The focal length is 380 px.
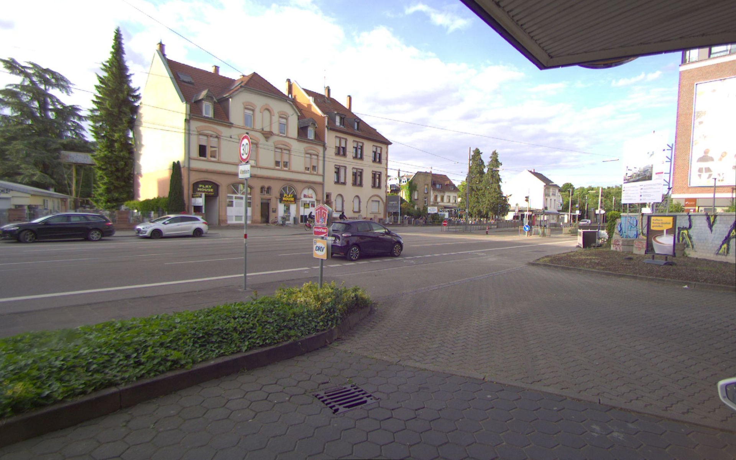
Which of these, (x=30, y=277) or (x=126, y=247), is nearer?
(x=30, y=277)

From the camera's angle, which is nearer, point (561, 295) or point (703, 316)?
point (703, 316)

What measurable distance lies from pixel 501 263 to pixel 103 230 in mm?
21558

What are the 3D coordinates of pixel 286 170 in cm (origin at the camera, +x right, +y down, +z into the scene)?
(-909, -649, 4053)

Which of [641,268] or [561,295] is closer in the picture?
[561,295]

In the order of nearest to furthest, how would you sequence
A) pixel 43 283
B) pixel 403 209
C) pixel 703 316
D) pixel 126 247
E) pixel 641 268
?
pixel 703 316 → pixel 43 283 → pixel 641 268 → pixel 126 247 → pixel 403 209

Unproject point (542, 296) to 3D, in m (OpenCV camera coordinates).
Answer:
(3.60, 1.29, 7.92)

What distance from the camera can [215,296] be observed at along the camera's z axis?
7511 mm

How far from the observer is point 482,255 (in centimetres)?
1699

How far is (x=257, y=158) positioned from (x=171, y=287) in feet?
102

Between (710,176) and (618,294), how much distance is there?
1300 inches

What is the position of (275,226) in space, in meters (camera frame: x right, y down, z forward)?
(-8.81, -0.53, 34.73)

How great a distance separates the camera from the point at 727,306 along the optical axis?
653 cm

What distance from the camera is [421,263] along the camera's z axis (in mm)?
13906

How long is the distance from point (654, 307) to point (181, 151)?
34.3 m

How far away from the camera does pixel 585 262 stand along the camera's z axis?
477 inches

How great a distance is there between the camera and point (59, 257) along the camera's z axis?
41.1 feet

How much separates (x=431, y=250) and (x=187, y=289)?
12490 millimetres

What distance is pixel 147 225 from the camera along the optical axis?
2355 cm

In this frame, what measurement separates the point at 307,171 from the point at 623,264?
35727mm

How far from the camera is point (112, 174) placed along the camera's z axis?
39.5 metres

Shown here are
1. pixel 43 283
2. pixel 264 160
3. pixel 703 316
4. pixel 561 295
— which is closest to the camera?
pixel 703 316

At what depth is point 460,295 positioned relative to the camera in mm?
8164
